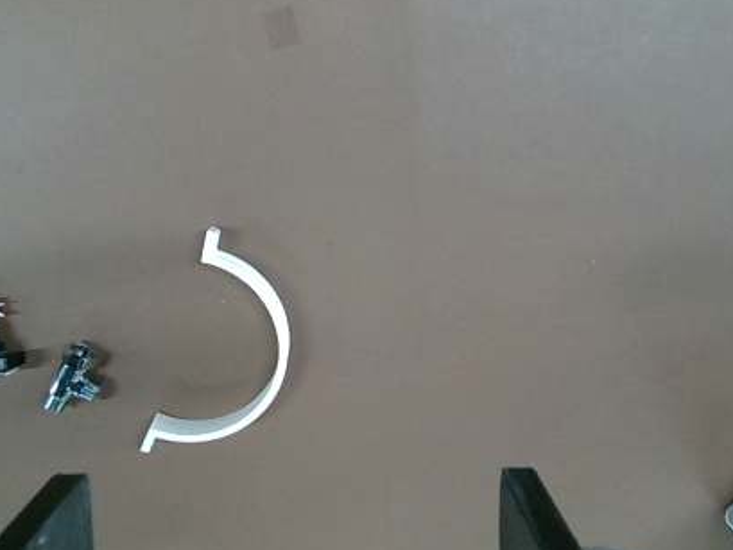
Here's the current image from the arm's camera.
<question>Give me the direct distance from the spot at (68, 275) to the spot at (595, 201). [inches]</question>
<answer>17.1</answer>
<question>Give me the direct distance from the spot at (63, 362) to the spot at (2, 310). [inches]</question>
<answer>2.6</answer>
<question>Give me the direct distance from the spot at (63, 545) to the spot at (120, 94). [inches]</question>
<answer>17.8</answer>
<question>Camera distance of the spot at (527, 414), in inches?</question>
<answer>24.0</answer>
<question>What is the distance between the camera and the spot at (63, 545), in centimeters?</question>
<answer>13.9</answer>
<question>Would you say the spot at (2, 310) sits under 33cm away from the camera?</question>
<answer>no</answer>
